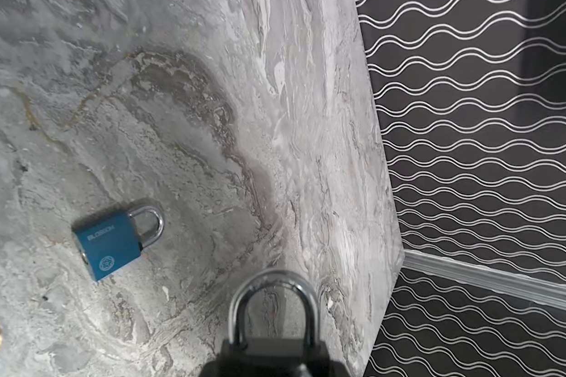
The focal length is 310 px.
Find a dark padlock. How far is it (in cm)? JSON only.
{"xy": [273, 370], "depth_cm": 8.3}
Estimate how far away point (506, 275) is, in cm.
74.8
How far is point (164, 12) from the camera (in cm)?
23.8
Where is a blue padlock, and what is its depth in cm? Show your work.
Location: (112, 245)
Edge pixels: (82, 256), (164, 220)
Span in the image = sqrt((164 - 82)**2 + (256 - 220)**2) = 90 px
True span ~ 6.5 cm
Depth = focal length * true span / span in the image = 310 * 6.5 / 90 = 22.4 cm
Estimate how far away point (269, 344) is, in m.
0.088
